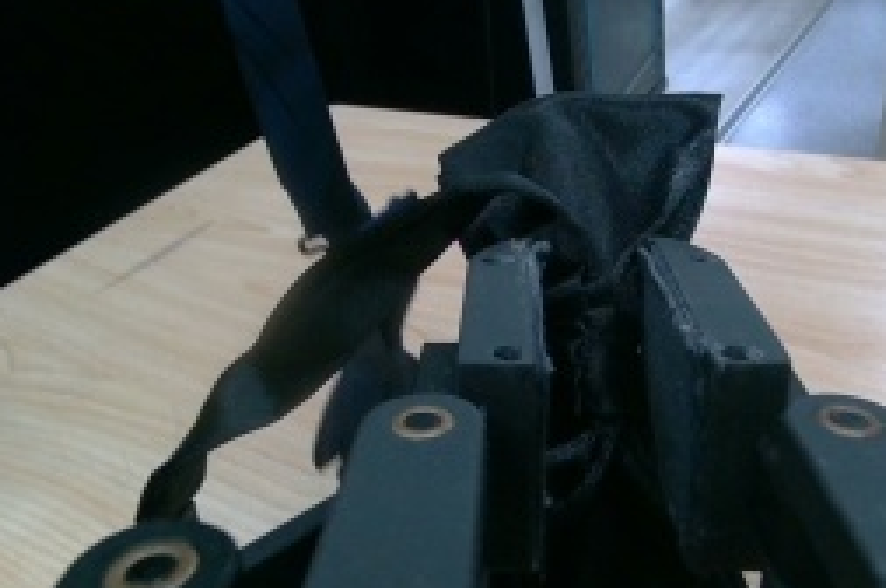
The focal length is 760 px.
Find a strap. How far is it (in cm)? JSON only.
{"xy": [260, 12], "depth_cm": 18.5}
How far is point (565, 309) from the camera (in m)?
0.105
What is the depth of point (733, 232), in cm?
42.8
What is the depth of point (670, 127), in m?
0.122
